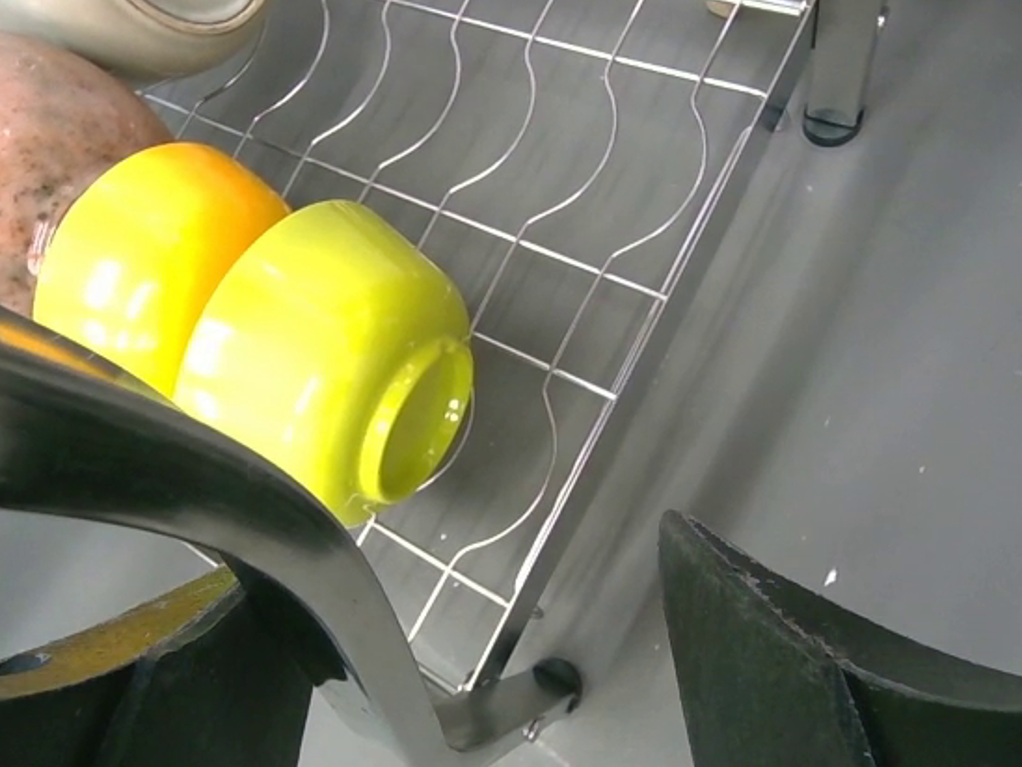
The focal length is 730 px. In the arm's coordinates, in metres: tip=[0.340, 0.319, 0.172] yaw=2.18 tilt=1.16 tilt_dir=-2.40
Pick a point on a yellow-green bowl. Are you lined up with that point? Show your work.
Yellow-green bowl: at (326, 358)
Spot straight below the gripper: (497, 527)
Offset right in the image ≈ -0.053 m
Offset up in the image ≈ 0.049 m
Image right, in the arm's axes = (cos(yaw), sin(yaw)) = (cos(2.18), sin(2.18)) = (-0.572, 0.820)
Image up, in the arm's axes = (-sin(yaw), cos(yaw)) = (-0.820, -0.572)
Move = offset right × image right + offset up × image up = -0.053 × (-0.572, 0.820) + 0.049 × (-0.820, -0.572) = (-0.010, -0.071) m
Goal = tip + move = (0.340, 0.319) + (-0.010, -0.071) = (0.330, 0.248) m
Length of the move = √((-0.010)² + (-0.071)²) = 0.072 m
Lined up (within 0.02 m)? 0.072 ≥ 0.02, so no
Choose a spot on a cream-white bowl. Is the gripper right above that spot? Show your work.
Cream-white bowl: at (146, 26)
Spot straight below the gripper: (497, 527)
Offset right in the image ≈ -0.154 m
Offset up in the image ≈ 0.202 m
Image right, in the arm's axes = (cos(yaw), sin(yaw)) = (cos(2.18), sin(2.18)) = (-0.572, 0.820)
Image up, in the arm's axes = (-sin(yaw), cos(yaw)) = (-0.820, -0.572)
Move = offset right × image right + offset up × image up = -0.154 × (-0.572, 0.820) + 0.202 × (-0.820, -0.572) = (-0.078, -0.242) m
Goal = tip + move = (0.340, 0.319) + (-0.078, -0.242) = (0.262, 0.077) m
Length of the move = √((-0.078)² + (-0.242)²) = 0.254 m
Lined up (within 0.02 m)? 0.254 ≥ 0.02, so no
